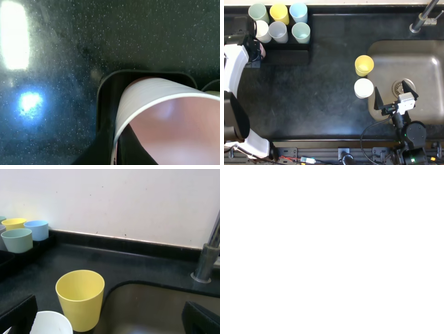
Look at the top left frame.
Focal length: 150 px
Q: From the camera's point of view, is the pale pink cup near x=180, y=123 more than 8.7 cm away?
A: yes
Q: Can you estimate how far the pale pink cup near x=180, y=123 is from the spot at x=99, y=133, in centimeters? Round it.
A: 8 cm
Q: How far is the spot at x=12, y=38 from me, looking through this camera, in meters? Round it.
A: 0.13 m
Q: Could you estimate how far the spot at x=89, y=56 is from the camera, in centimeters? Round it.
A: 15 cm
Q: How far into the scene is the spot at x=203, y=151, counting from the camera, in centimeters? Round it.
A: 10 cm
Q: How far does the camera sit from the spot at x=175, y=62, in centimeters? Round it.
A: 17 cm
